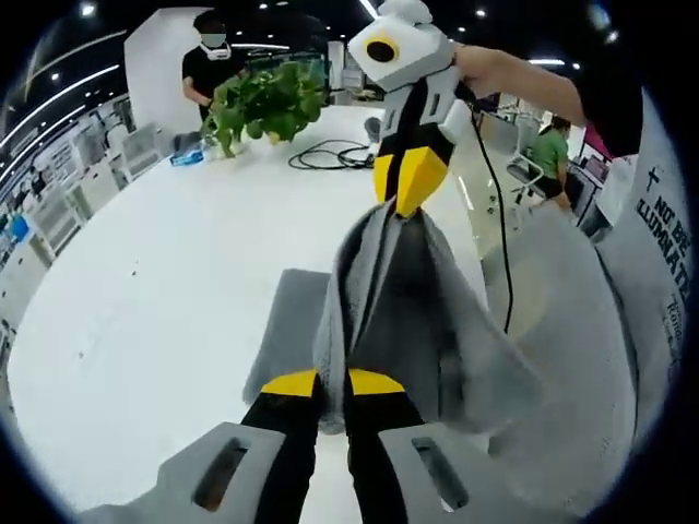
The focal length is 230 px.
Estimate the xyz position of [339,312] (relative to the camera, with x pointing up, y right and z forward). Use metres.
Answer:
(-0.026, -0.002, 0.127)

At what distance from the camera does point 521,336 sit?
0.757 ft

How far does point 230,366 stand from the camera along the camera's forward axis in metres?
0.22

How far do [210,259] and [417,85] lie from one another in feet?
1.21

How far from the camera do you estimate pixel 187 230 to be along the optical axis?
385mm

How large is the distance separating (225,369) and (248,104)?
605mm

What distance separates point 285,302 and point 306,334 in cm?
5.0

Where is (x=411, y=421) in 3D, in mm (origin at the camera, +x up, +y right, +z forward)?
(-52, 23, 61)

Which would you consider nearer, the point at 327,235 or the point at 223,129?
the point at 327,235

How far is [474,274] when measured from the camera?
0.33m

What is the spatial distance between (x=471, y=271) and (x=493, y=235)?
1836 millimetres

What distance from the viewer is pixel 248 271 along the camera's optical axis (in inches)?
12.57

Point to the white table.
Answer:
[164,284]

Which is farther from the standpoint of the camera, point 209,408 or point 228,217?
point 228,217

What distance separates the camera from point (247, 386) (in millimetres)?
203

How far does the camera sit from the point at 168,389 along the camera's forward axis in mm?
188

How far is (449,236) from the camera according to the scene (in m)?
0.40

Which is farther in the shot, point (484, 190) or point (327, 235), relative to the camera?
point (484, 190)
